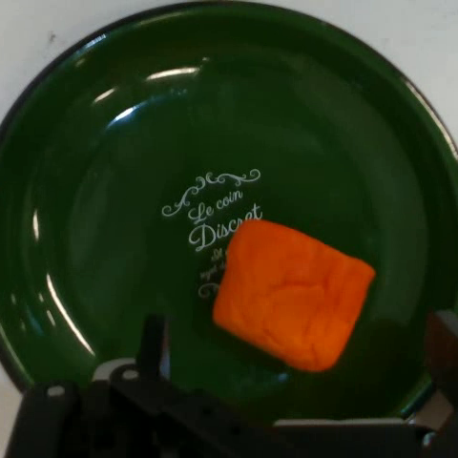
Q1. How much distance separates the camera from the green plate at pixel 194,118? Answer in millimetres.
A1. 300 millimetres, roughly.

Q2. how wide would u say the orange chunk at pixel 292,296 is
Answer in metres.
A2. It's about 0.055 metres across.

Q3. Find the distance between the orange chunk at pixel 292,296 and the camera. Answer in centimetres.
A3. Its depth is about 22.4 centimetres.

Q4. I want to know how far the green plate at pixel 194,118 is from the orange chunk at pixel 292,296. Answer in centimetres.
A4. Around 11.9 centimetres.

